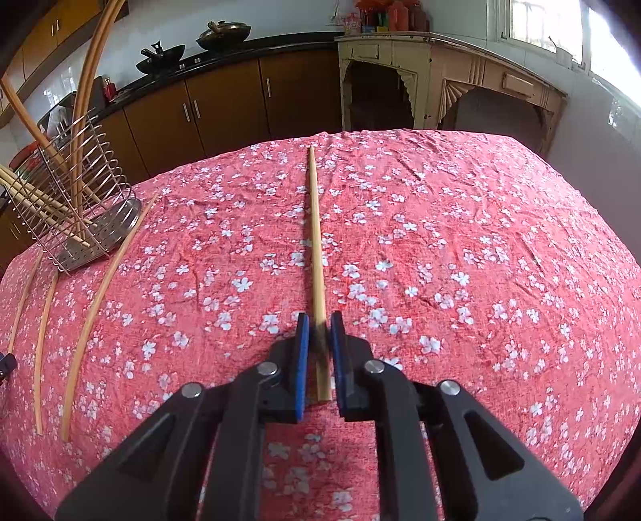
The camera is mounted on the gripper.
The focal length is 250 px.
how far is point column 301, row 194 from point column 232, row 342 in real life
(Unit: meters) Round it.
0.13 m

Out of point column 232, row 342 and point column 482, row 160, which is closer in?
Point column 232, row 342

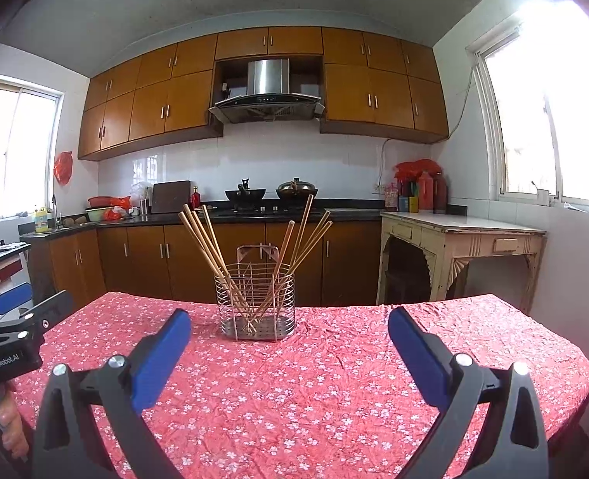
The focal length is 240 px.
how far is point column 262, row 140 from point column 301, row 244 in real life
(Unit: meters) Round it.
1.03 m

Out of point column 141, row 161 and point column 416, row 87, which is closer in?
Point column 416, row 87

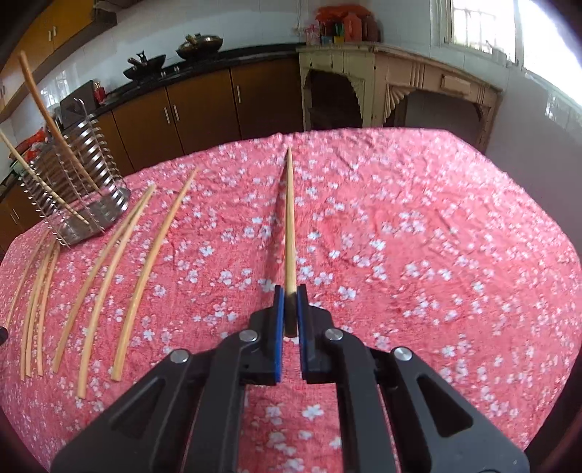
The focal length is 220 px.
how far is point column 377, row 98 from point column 314, row 175 in real life
(Unit: meters) Round it.
0.48 m

Out of point column 314, row 175 and point column 212, row 67, which is closer in?
Point column 314, row 175

